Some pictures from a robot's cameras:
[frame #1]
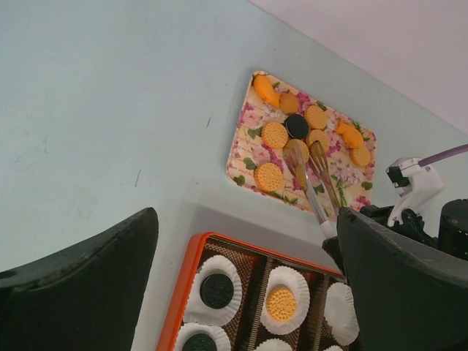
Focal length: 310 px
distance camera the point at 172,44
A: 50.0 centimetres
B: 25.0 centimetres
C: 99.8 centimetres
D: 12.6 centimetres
A
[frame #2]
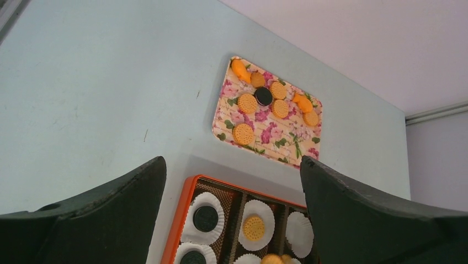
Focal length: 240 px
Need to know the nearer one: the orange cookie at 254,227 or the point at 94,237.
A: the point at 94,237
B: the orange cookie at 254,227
A
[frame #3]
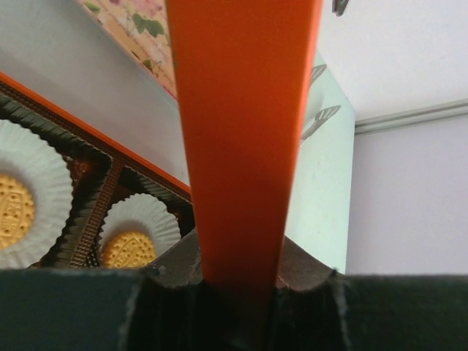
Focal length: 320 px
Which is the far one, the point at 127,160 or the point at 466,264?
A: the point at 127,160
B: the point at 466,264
B
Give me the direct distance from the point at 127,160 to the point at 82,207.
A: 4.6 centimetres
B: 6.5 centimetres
A
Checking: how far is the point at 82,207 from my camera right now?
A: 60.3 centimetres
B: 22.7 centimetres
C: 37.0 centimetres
B
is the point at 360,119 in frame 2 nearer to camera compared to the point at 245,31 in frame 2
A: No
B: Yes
A
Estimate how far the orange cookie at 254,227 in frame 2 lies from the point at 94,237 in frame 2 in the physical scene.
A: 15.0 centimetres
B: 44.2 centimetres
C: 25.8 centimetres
B
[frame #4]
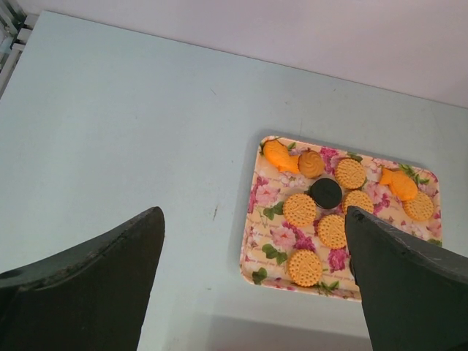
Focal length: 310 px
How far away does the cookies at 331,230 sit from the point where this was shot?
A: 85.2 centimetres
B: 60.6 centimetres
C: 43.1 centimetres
C
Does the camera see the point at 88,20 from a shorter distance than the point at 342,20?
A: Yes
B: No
B
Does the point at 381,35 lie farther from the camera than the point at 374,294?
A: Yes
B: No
A
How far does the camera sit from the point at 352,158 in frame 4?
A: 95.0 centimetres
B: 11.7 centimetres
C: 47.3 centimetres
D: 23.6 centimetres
C
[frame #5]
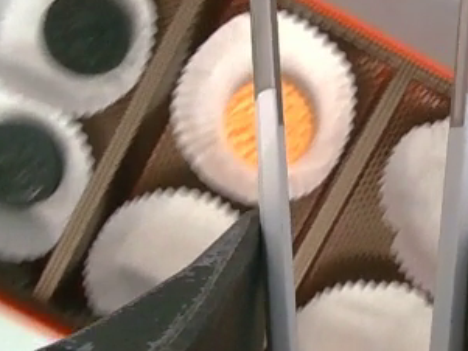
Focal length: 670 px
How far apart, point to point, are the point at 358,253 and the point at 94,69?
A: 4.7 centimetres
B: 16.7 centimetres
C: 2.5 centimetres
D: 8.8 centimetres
B
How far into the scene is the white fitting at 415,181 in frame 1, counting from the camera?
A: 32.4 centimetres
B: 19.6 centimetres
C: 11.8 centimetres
A
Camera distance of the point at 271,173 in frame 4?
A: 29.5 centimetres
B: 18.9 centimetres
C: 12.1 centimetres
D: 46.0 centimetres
D
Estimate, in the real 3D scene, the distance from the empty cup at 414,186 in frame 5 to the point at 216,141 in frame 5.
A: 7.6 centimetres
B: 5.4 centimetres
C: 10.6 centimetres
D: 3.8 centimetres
C
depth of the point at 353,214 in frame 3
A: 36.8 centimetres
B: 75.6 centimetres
B
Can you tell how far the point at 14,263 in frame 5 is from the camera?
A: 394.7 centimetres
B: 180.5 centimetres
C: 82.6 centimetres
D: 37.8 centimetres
D
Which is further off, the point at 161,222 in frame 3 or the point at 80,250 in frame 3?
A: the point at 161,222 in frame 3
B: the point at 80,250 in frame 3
A
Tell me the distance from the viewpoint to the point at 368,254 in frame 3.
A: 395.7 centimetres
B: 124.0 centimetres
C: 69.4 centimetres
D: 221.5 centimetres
C
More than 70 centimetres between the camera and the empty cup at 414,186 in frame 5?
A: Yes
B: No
B
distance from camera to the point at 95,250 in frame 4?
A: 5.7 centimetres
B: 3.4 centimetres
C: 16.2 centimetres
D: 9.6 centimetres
D
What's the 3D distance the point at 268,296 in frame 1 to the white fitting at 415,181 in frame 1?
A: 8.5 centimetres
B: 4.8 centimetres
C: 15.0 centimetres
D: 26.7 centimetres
D
